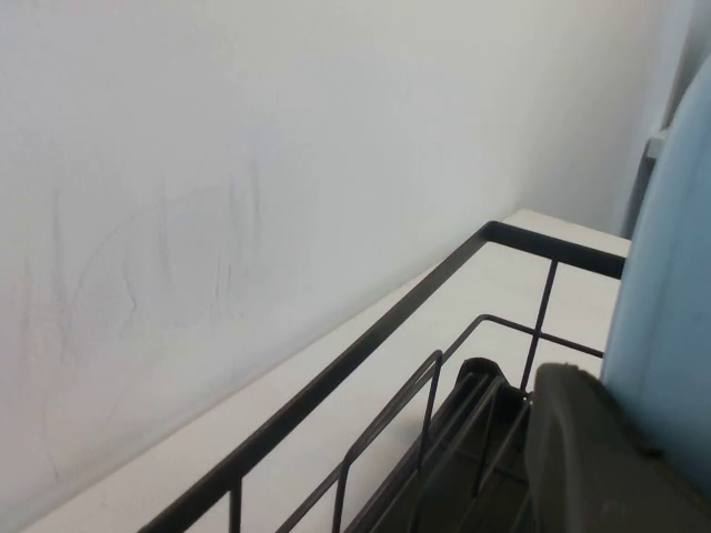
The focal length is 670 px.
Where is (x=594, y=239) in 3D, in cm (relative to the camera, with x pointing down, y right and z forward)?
(-3.5, 23.5, 64.6)

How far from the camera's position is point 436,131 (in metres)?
0.49

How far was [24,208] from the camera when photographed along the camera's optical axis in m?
0.25

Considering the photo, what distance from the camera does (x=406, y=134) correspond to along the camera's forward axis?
0.46 m

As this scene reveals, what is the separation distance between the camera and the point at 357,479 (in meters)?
0.37

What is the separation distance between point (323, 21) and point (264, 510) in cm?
25.1

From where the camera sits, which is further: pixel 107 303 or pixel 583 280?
pixel 583 280

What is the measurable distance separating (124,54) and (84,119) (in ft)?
0.10

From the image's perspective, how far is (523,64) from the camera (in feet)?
1.86

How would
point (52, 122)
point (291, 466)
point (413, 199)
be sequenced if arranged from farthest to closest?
1. point (413, 199)
2. point (291, 466)
3. point (52, 122)

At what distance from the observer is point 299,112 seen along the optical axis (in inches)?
14.06

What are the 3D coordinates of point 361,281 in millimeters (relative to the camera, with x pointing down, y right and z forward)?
(4, 9, 480)

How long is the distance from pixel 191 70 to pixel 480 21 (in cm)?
26.8

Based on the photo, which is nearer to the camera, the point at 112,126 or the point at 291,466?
the point at 112,126

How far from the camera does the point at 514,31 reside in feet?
1.75

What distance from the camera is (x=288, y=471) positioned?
14.24 inches

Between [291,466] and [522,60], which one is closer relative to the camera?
[291,466]

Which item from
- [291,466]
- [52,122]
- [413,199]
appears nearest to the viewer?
[52,122]

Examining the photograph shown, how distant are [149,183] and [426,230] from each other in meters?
0.28

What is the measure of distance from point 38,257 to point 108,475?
127mm

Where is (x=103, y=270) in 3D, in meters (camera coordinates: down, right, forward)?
(-0.002, -0.105, 0.290)

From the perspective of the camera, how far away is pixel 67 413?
30.3 centimetres

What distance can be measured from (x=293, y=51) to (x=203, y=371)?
17.5 centimetres
